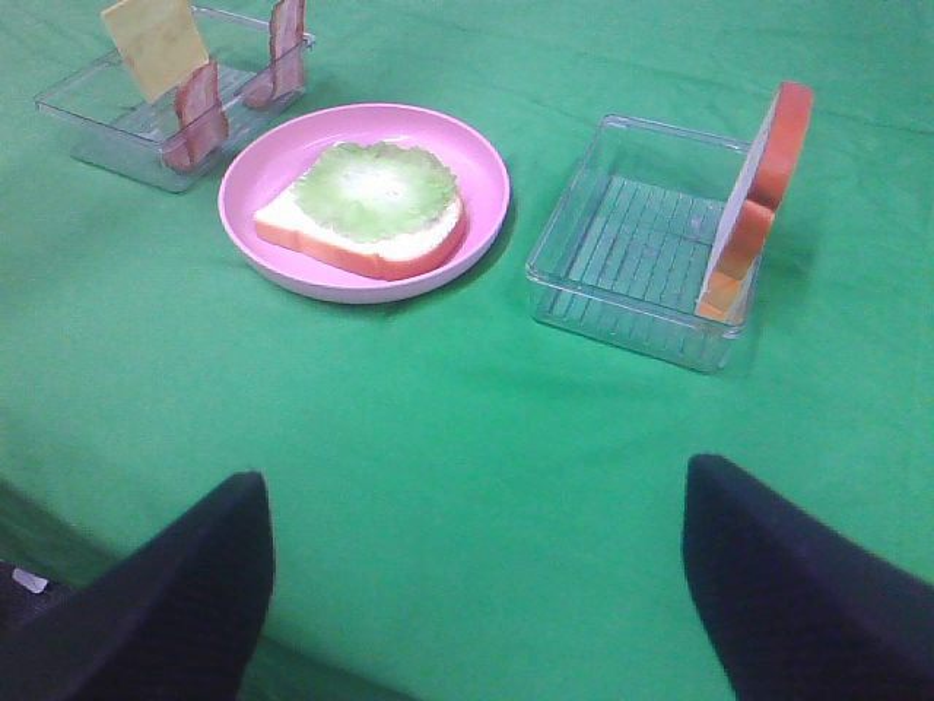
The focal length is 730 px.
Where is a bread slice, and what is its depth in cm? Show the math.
Position in the image: (374, 211)
Edge pixels: (284, 192), (464, 226)
Span in the image = √((464 - 284)² + (226 - 192)²) = 183 px
Real span ≈ 13.1 cm
Distance from the camera = focal length × real span / span in the image = 730 × 13.1 / 183 = 52.3 cm
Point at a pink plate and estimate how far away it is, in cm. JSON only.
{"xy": [283, 152], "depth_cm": 56.9}
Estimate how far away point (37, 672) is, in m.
0.07
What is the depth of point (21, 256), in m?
0.51
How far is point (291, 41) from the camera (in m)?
0.61
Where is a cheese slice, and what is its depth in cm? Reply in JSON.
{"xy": [156, 37], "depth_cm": 54.8}
